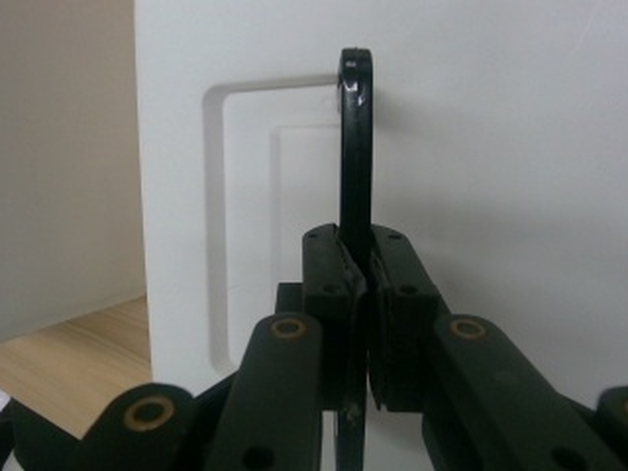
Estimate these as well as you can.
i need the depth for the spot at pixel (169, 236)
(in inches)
8.7 in.

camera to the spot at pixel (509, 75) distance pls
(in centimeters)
15.5 cm.

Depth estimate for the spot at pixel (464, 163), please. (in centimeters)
16.6 cm.

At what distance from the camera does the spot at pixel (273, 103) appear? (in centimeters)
19.7 cm.

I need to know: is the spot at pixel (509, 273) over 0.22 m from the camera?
No.

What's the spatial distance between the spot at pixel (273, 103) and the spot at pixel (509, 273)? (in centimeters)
12.5 cm.

